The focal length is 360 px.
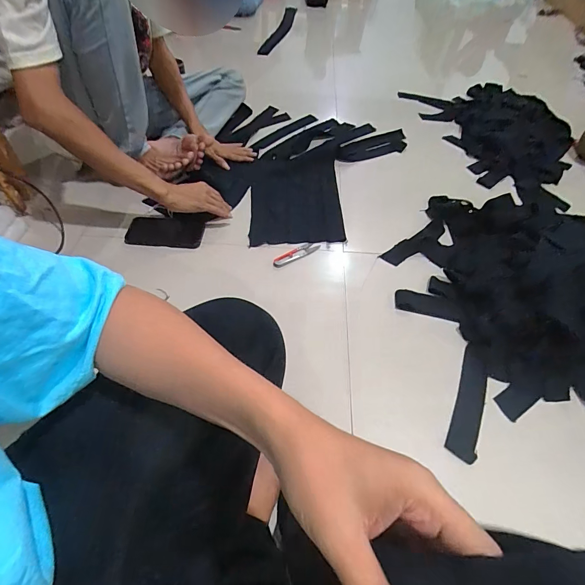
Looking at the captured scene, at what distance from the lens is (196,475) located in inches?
15.37

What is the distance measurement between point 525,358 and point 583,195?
0.635 meters

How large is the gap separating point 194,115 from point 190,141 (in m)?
0.067

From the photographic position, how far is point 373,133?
1133mm

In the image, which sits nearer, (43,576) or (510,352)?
(43,576)

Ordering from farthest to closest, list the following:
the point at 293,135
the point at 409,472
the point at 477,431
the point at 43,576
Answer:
the point at 293,135 > the point at 477,431 > the point at 43,576 > the point at 409,472

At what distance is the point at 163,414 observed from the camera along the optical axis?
0.393 m

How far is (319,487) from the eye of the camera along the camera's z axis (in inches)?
8.38

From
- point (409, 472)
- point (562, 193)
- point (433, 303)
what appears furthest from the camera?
point (562, 193)

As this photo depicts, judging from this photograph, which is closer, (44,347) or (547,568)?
(547,568)

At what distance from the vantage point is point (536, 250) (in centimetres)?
74.8

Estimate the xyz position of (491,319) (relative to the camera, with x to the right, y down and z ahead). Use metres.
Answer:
(0.378, 0.052, 0.683)

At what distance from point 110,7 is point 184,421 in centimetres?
64.0

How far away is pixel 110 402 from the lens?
38.2 centimetres

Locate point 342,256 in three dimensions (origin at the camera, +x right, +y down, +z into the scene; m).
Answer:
(0.114, -0.082, 0.809)

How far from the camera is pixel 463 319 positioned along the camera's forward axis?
69.9cm

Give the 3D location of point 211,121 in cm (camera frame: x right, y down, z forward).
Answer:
(-27.5, -57.7, 121.6)

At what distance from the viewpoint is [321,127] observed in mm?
1143

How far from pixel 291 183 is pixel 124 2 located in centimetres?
54.8

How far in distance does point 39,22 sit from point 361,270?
70.0 cm

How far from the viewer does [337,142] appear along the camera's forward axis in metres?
1.110

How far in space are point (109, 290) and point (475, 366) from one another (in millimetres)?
601

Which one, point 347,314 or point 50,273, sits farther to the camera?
point 347,314
